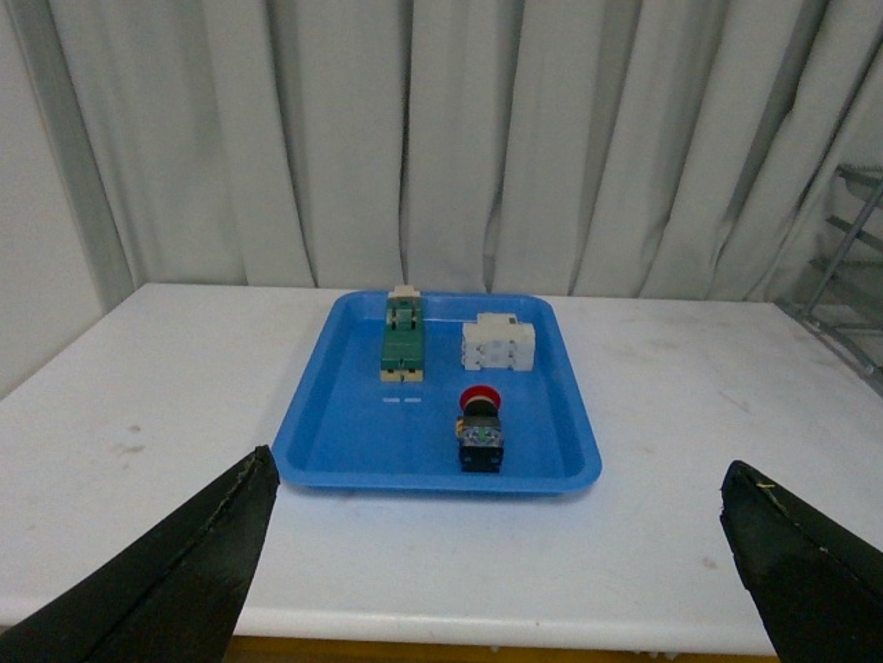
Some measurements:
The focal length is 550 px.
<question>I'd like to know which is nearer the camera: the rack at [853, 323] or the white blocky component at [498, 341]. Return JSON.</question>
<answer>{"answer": "white blocky component"}</answer>
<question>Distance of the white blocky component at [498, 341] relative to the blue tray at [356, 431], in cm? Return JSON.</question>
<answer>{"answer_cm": 17.6}</answer>
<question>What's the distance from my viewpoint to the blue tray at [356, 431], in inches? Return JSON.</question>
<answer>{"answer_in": 20.0}</answer>
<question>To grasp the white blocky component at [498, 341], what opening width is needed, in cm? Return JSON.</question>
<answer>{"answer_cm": 7.5}</answer>
